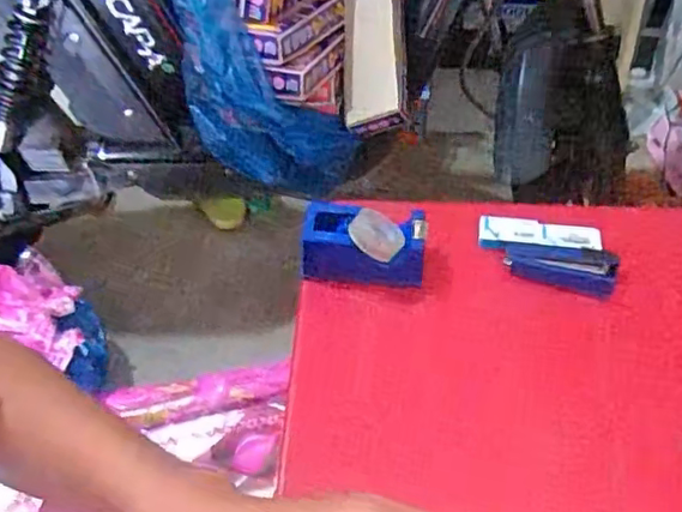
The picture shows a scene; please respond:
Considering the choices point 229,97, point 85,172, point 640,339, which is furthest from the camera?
point 85,172

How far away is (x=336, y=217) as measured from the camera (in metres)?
0.568

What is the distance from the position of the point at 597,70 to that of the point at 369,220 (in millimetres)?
691

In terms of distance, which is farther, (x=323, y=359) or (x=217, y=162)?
(x=217, y=162)

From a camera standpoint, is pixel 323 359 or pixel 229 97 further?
pixel 229 97

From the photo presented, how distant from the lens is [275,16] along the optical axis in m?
0.890

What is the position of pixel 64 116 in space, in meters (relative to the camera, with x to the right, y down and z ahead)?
(-0.408, -0.205, 1.021)

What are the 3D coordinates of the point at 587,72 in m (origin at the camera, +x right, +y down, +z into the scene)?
(0.398, -0.296, 1.080)

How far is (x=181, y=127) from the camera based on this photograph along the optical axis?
1011mm

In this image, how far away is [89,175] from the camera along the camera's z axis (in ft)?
3.525

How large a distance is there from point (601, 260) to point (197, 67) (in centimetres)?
62.5

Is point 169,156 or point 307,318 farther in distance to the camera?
point 169,156

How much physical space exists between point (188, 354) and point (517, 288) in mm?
735

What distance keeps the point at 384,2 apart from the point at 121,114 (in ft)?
1.379

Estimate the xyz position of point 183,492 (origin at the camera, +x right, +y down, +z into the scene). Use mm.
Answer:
(-76, 115, 336)

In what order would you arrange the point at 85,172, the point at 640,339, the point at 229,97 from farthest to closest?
the point at 85,172 → the point at 229,97 → the point at 640,339

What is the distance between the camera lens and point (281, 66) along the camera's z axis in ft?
2.903

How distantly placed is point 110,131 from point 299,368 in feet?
2.020

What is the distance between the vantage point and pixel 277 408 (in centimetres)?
101.5

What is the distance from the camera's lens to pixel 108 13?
0.928 metres

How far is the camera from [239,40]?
2.855 ft

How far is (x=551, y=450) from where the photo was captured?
1.770 feet

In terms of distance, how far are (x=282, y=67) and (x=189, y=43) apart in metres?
0.150
